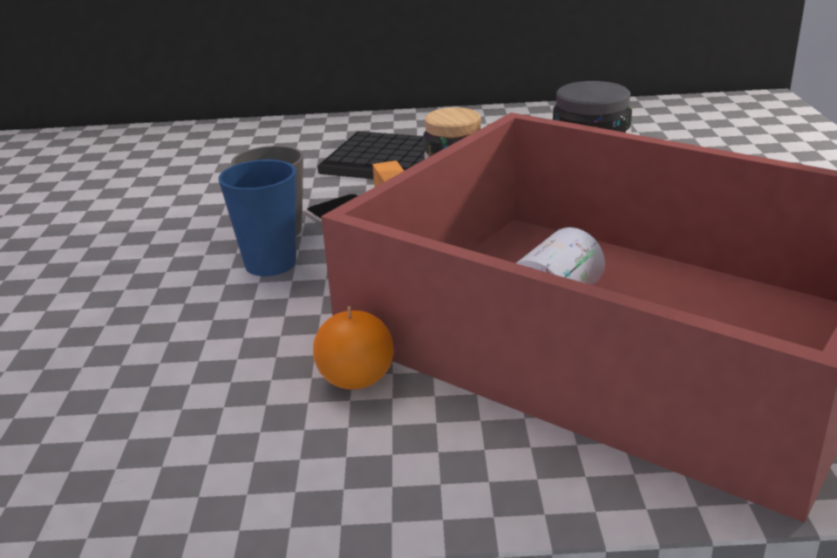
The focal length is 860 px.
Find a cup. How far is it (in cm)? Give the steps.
Location: (262, 214)
Opposite edges: (256, 160), (260, 275)
Apparent size = √((260 - 256)² + (275 - 160)²) = 115 px
Physical size ≈ 11.8 cm
Distance = focal length · physical size / apparent size = 860 · 11.8 / 115 = 88.2 cm
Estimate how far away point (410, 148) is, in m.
1.12
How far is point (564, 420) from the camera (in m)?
0.64
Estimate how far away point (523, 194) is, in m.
0.93
